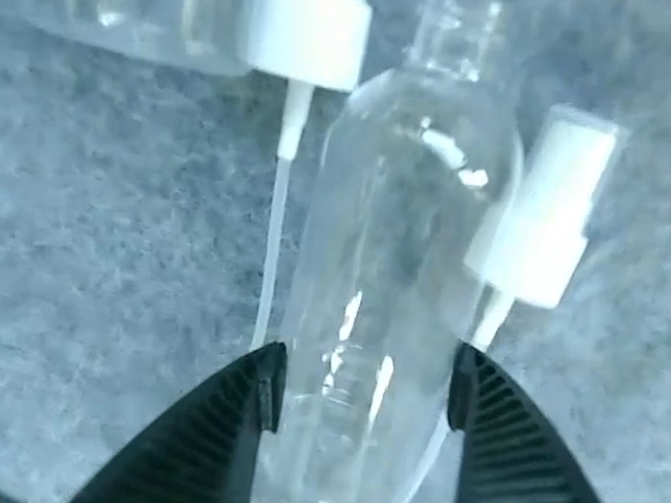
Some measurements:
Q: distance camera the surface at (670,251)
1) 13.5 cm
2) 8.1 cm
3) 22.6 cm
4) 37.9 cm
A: 1) 13.5 cm
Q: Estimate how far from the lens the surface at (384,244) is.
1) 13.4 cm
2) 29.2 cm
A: 1) 13.4 cm
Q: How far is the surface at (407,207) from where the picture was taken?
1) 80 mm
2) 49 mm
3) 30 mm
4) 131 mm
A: 4) 131 mm
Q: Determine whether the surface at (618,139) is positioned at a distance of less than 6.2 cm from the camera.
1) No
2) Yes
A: 1) No
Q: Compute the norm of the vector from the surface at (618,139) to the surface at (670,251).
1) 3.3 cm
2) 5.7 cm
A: 1) 3.3 cm
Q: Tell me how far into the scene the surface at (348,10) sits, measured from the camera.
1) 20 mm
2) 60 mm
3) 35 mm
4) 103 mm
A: 4) 103 mm
